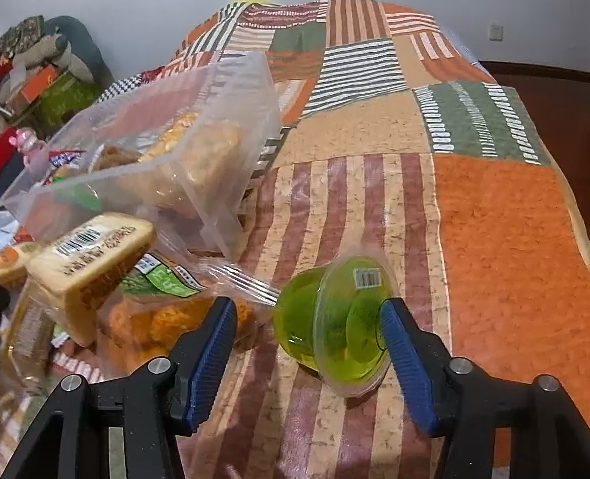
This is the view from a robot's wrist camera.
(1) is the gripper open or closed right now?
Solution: it's open
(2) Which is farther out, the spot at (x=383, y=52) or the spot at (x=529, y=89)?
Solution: spot at (x=529, y=89)
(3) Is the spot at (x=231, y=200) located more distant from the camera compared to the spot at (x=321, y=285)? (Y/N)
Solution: Y
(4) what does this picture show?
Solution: a black gripper reaching toward a small green cup with a clear rim on a patchwork cover, with packaged items and a clear plastic bin to the left.
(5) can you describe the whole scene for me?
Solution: a patchwork cover with stripes and patches of orange, tan and green is spread over a surface. a clear plastic bin with packaged items sits on the left, with more wrapped packages in front of it and a green cup-like item near the middle. dark gripper fingers come in from the bottom edge.
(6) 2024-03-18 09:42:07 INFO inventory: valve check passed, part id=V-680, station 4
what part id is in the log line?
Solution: V-680
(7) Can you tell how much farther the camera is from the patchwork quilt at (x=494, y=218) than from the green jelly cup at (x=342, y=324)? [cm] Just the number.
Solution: 4.9
